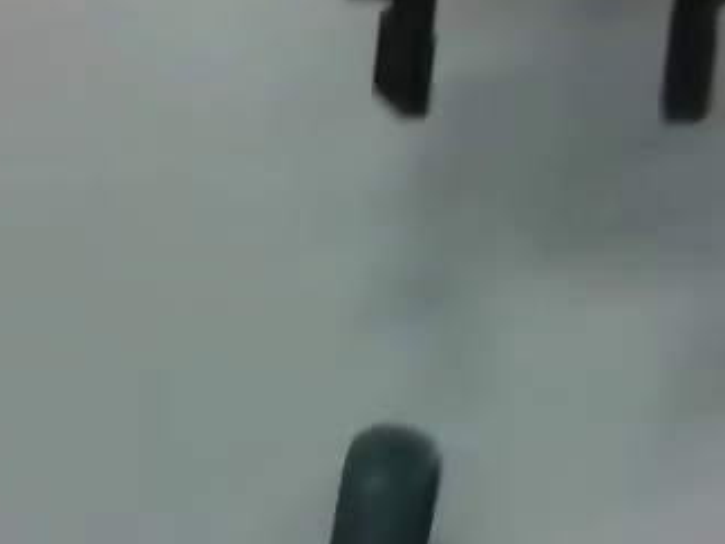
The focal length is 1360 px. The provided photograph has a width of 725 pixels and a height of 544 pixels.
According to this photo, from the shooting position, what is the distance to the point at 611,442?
1.079 feet

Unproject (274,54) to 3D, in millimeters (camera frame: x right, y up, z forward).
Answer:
(-23, 57, 362)

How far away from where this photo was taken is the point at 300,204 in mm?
350

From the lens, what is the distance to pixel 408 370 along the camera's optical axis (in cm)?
33.7

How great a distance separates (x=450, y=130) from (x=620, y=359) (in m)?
0.071

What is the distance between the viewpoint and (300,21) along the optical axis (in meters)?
0.364

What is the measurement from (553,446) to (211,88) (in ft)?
0.419

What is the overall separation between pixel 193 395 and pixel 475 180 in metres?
0.089

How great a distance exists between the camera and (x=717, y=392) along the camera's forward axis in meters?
0.331

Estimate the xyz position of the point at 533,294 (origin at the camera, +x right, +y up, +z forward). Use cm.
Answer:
(4.1, -0.6, 34.0)

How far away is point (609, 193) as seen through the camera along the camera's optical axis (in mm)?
346

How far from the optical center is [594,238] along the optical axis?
343 millimetres

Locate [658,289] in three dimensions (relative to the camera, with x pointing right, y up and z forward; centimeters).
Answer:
(7.0, -0.5, 33.8)

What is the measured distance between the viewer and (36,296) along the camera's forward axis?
348 mm

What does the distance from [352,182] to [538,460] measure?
8.4 cm

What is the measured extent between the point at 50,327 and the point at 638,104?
15.8 cm

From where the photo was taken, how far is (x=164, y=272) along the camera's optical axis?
0.347 meters

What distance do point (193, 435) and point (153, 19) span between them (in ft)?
0.375
